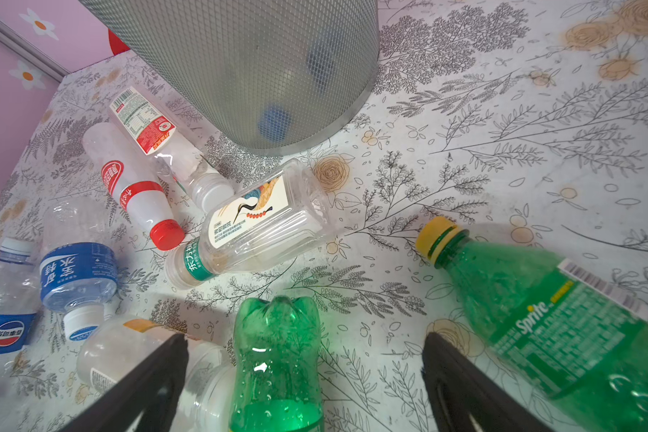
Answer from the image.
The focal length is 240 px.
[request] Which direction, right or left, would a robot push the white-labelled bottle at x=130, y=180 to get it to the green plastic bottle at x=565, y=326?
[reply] right
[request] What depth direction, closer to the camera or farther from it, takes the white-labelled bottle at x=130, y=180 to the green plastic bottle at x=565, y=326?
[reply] closer
